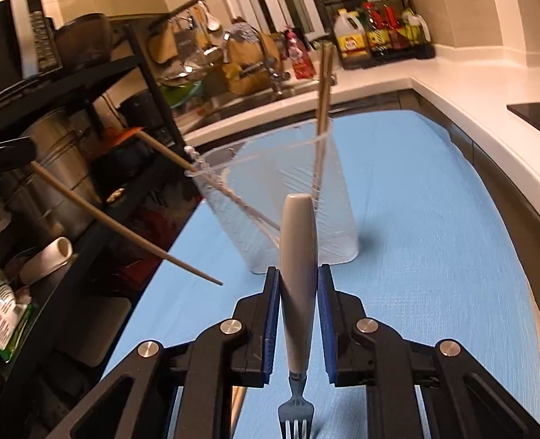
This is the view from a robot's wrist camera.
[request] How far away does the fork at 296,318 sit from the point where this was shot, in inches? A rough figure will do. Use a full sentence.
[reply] The fork at 296,318 appears at a camera distance of 5 in.
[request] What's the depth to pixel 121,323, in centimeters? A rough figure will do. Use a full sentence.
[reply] Pixel 121,323 has a depth from the camera of 62 cm.
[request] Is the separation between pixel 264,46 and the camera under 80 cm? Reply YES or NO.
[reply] NO
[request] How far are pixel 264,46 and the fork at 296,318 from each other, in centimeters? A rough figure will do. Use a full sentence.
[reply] Measured in 3D, the distance from pixel 264,46 to the fork at 296,318 is 126 cm.
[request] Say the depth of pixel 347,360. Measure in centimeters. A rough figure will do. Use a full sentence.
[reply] The camera is separated from pixel 347,360 by 7 cm.
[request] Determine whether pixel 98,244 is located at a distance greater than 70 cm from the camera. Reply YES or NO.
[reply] NO
